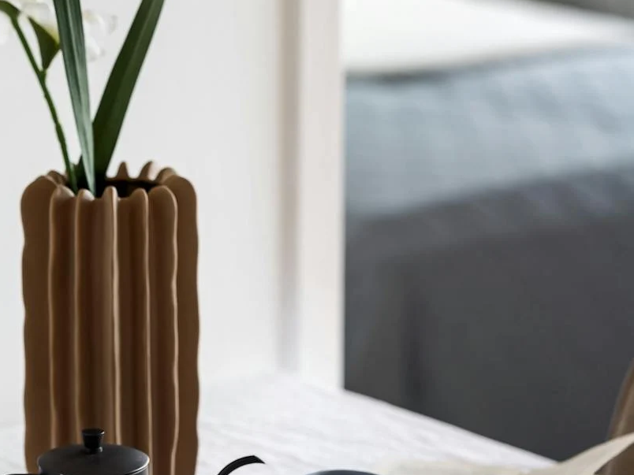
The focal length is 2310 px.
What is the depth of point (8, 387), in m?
2.25
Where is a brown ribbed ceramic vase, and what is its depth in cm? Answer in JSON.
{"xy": [113, 319], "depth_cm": 186.9}
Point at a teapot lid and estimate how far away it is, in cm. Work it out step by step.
Position in the image: (93, 458)
Opposite edges: (39, 459), (148, 458)
Size in pixels = √((148 - 39)² + (459 - 458)²) = 109 px
Physical size ≈ 8.3 cm
Depth = focal length × physical size / size in pixels = 2310 × 8.3 / 109 = 175.9 cm
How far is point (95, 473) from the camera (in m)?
1.73
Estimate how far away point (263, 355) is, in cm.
248.9
